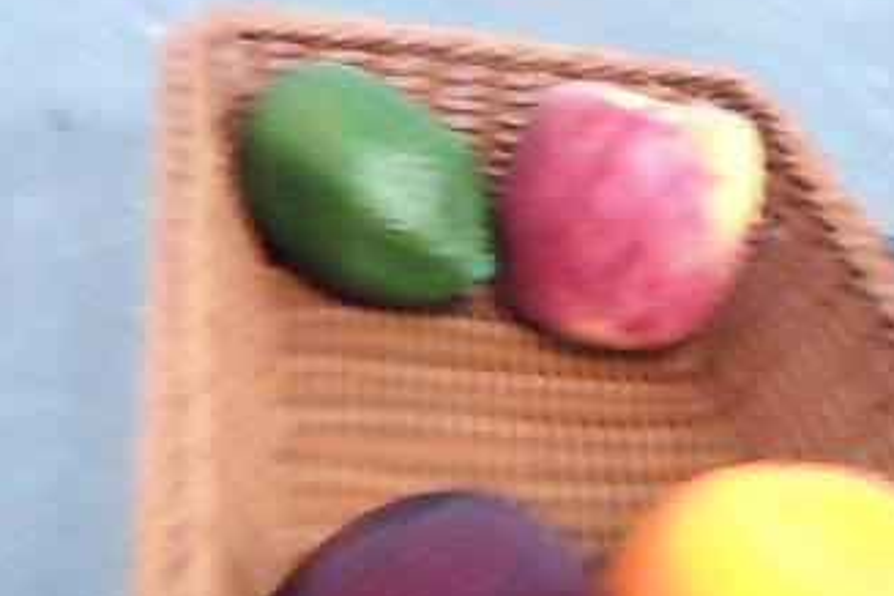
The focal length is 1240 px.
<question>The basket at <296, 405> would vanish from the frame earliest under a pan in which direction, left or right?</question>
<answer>right</answer>
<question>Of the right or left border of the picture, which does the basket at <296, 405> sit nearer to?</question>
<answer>left</answer>
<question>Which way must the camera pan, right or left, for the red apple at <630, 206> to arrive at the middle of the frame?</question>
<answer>right</answer>
